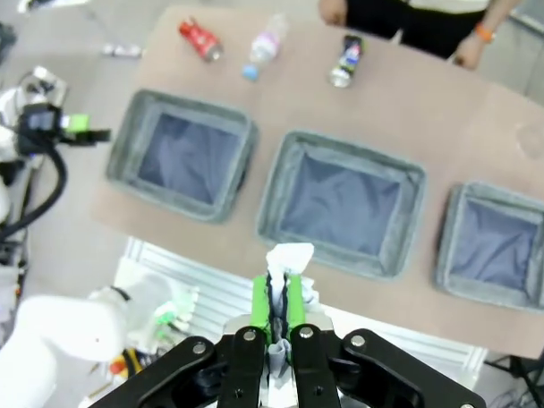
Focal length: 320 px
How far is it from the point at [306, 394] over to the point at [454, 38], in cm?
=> Estimated: 88.7cm.
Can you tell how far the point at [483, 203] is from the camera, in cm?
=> About 59.2cm.
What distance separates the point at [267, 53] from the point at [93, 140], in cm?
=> I'd say 39.5cm.
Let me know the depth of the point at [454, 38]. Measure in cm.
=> The depth is 66.9cm.
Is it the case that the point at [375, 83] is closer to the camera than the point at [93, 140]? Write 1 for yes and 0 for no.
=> 0
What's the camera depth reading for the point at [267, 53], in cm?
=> About 65.4cm from the camera.
